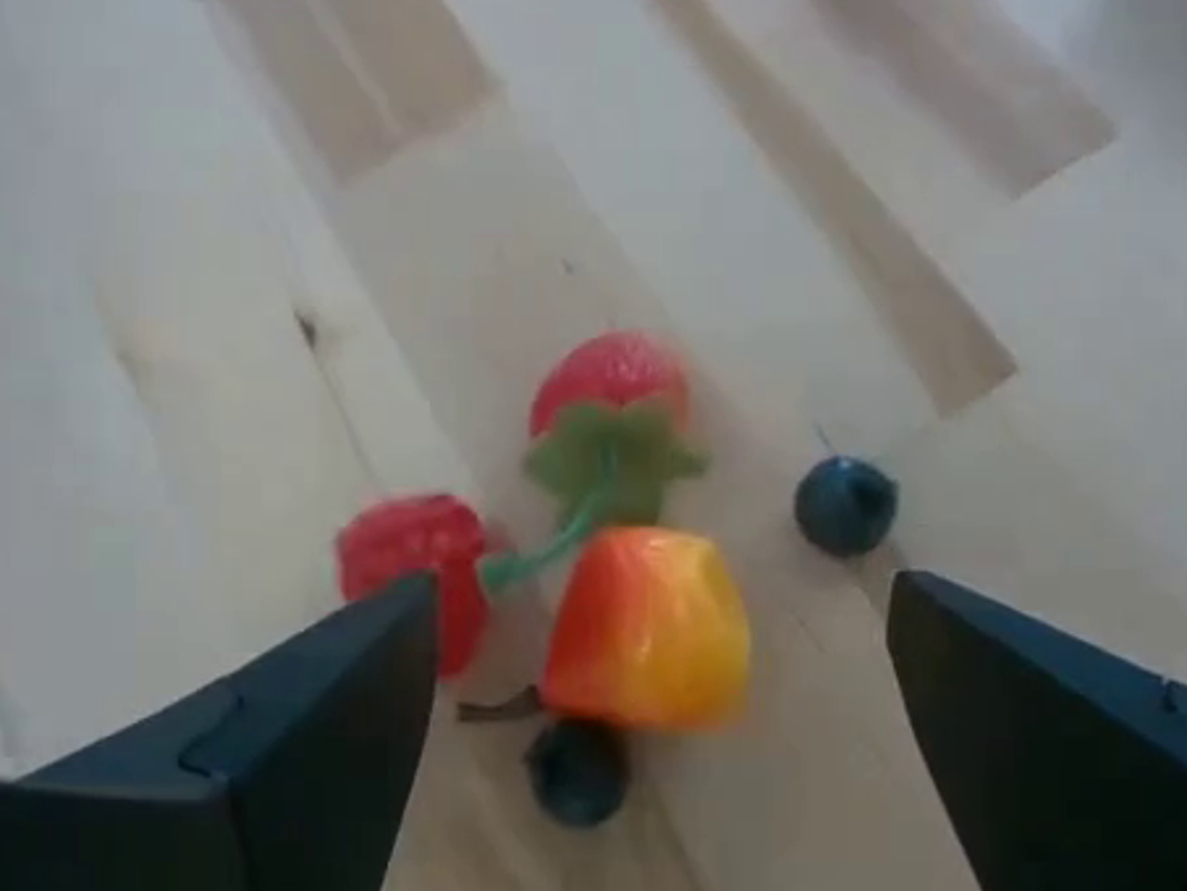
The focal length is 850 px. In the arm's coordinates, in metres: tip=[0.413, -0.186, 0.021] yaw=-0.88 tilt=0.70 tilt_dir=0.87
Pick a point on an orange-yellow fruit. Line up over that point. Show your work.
Orange-yellow fruit: pixel (651, 625)
Spot straight below the gripper: (681, 609)
Error right in the image ≈ -0.003 m
Error up in the image ≈ -0.002 m
Image right, in the arm's axes = (cos(yaw), sin(yaw)) = (cos(-0.88), sin(-0.88)) = (0.637, -0.771)
Image up, in the arm's axes = (-sin(yaw), cos(yaw)) = (0.771, 0.637)
Move = error right × image right + error up × image up = -0.003 × (0.637, -0.771) + (-0.002) × (0.771, 0.637) = (-0.003, 0.001) m
Goal = tip + move = (0.413, -0.186) + (-0.003, 0.001) = (0.410, -0.185) m
Length of the move = √((-0.003)² + 0.001²) = 0.003 m
Already lined up (within 0.02 m)? 0.003 < 0.02, so yes
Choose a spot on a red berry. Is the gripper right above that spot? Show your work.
Red berry: pixel (415, 549)
Spot straight below the gripper: (681, 609)
Error right in the image ≈ -0.038 m
Error up in the image ≈ 0.011 m
Image right, in the arm's axes = (cos(yaw), sin(yaw)) = (cos(-0.88), sin(-0.88)) = (0.637, -0.771)
Image up, in the arm's axes = (-sin(yaw), cos(yaw)) = (0.771, 0.637)
Move = error right × image right + error up × image up = -0.038 × (0.637, -0.771) + 0.011 × (0.771, 0.637) = (-0.016, 0.036) m
Goal = tip + move = (0.413, -0.186) + (-0.016, 0.036) = (0.397, -0.150) m
Length of the move = √((-0.016)² + 0.036²) = 0.039 m
Lined up (within 0.02 m)? 0.039 ≥ 0.02, so no
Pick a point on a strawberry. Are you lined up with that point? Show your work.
Strawberry: pixel (611, 389)
Spot straight below the gripper: (681, 609)
Error right in the image ≈ -0.009 m
Error up in the image ≈ 0.033 m
Image right, in the arm's axes = (cos(yaw), sin(yaw)) = (cos(-0.88), sin(-0.88)) = (0.637, -0.771)
Image up, in the arm's axes = (-sin(yaw), cos(yaw)) = (0.771, 0.637)
Move = error right × image right + error up × image up = -0.009 × (0.637, -0.771) + 0.033 × (0.771, 0.637) = (0.020, 0.028) m
Goal = tip + move = (0.413, -0.186) + (0.020, 0.028) = (0.433, -0.158) m
Length of the move = √(0.020² + 0.028²) = 0.034 m
Lined up (within 0.02 m)? 0.034 ≥ 0.02, so no
